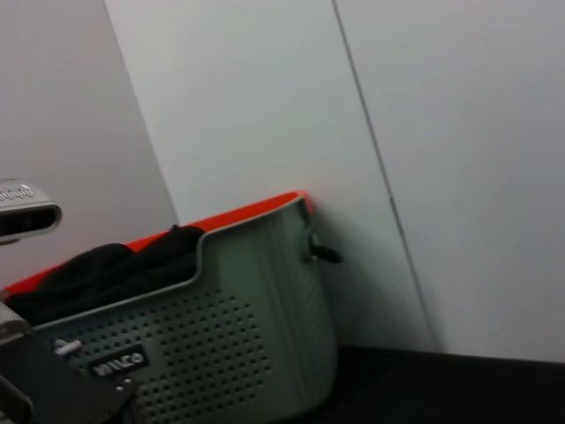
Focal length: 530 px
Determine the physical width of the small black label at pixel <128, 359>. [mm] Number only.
20
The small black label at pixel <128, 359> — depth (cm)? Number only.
48
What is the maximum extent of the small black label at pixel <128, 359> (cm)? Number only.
5
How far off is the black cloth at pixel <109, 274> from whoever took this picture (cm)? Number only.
50
